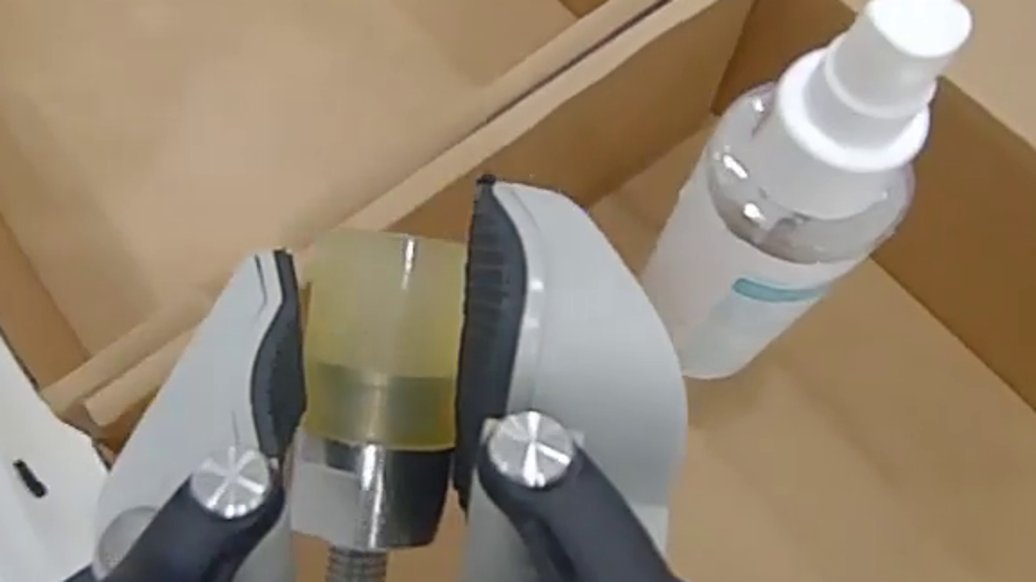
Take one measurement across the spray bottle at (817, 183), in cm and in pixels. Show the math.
Physical span ≈ 4.0 cm
Opposite edges: (737, 97), (877, 247)
Span in the image = √((877 − 737)² + (247 − 97)²) = 205 px
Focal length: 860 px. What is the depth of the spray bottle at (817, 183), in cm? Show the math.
Depth = focal length × physical span / span in the image = 860 × 4.0 / 205 = 16.8 cm
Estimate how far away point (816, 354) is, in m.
0.247
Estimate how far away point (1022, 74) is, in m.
0.214
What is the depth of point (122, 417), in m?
0.190
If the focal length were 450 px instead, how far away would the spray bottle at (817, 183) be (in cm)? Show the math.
Depth = focal length × physical span / span in the image = 450 × 4.0 / 205 = 8.8 cm
